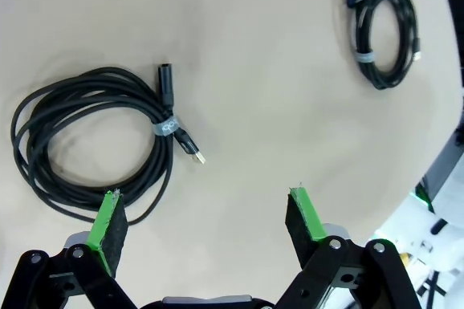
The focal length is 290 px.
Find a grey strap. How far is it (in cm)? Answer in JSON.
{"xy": [164, 126], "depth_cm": 22.0}
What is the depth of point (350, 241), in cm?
9.9
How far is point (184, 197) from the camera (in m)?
0.266
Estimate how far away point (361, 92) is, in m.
0.312
